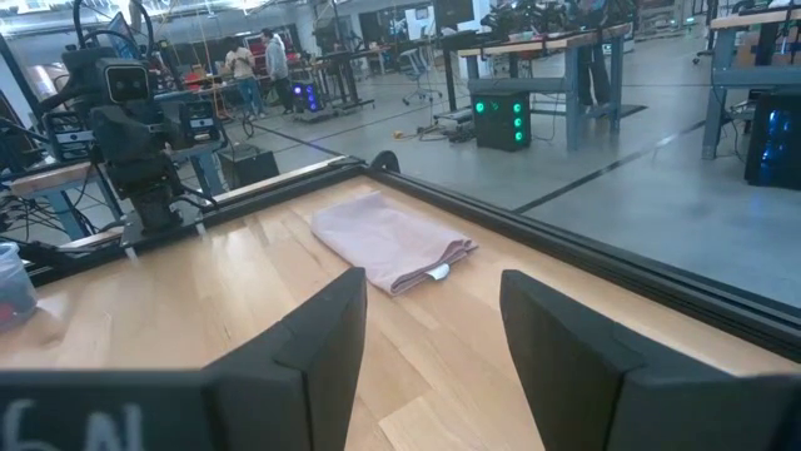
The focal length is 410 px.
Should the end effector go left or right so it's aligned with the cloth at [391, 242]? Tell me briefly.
Left, as far as I can tell.
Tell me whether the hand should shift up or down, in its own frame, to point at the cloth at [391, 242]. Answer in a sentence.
Move down.
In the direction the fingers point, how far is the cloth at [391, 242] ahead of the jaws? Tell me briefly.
0.354m more.
